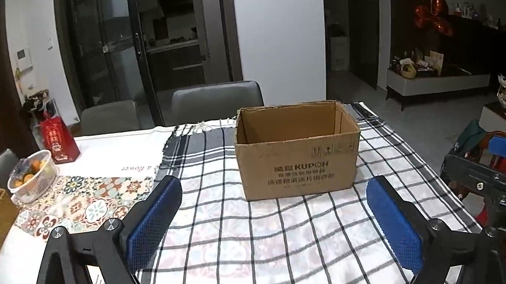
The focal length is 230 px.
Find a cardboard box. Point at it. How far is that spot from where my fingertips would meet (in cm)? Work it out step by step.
Where the fingertips would meet: pixel (273, 172), depth ≈ 13.1 cm
Cardboard box: pixel (298, 149), depth ≈ 39.5 cm
Ahead = object depth − fingertip depth = 39.5 − 13.1 = 26.4 cm
Right of the fingertips ≈ 4.3 cm
Down from the fingertips ≈ 2.9 cm
Distance = √(ahead² + right² + down²) = √(26.4² + 4.3² + 2.9²) = 26.9 cm
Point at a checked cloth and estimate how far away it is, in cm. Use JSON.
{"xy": [310, 266], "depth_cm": 30.5}
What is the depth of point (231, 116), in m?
0.85
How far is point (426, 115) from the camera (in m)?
2.10
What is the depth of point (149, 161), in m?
0.60
